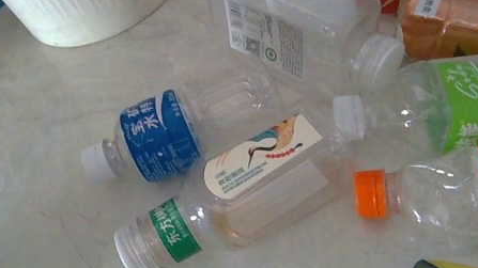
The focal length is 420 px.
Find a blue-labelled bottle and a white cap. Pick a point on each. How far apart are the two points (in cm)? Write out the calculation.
Blue-labelled bottle: pixel (179, 126), depth: about 30.5 cm
White cap: pixel (93, 158), depth: about 32.6 cm
Gap across the image: about 7.2 cm
Depth gap = 32.6 - 30.5 = 2.1 cm
Straight-line distance = sqrt(gap across the image^2 + depth gap^2) = sqrt(7.2^2 + 2.1^2) = 7.5 cm
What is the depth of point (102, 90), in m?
0.442
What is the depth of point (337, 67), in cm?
31.0
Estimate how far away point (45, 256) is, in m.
0.339
